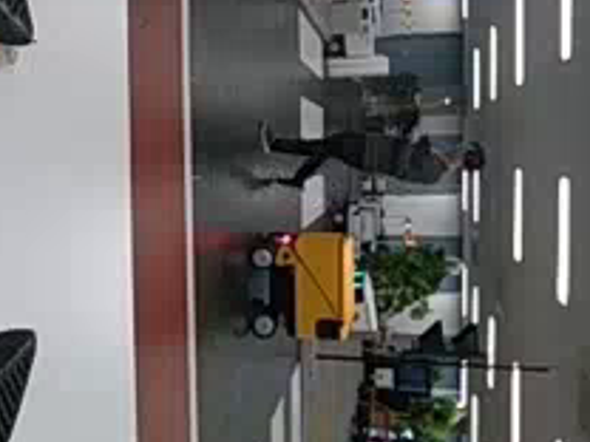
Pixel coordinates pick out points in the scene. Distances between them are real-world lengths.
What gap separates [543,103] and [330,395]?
4836 mm

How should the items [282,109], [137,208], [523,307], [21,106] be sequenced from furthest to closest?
[523,307]
[282,109]
[137,208]
[21,106]

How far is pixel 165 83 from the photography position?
9.537 feet

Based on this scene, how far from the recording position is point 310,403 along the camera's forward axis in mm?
7256

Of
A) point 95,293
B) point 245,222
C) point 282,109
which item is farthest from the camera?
point 282,109

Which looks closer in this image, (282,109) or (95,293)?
(95,293)

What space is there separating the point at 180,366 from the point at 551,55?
18.504ft

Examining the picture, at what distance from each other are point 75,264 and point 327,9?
8.281 meters

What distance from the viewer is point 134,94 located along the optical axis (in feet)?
8.346

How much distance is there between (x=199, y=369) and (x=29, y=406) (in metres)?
3.137

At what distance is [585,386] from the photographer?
5691mm

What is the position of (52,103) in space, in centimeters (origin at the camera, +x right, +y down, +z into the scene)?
(-18.8, -9.1, 46.4)

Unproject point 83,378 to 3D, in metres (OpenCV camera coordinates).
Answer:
(-0.179, 0.133, 0.522)

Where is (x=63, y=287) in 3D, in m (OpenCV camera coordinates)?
(-0.185, 0.053, 0.487)

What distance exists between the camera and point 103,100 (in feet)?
1.772

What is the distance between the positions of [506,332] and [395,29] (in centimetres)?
622.6

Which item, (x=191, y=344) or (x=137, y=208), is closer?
(x=137, y=208)

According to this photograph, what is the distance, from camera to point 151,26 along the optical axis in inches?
106.78

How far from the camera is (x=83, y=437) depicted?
20.63 inches

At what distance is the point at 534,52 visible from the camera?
7.585 meters

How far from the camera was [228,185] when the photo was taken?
13.092 feet

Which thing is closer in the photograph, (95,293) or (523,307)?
(95,293)

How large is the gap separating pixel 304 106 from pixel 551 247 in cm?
316.3
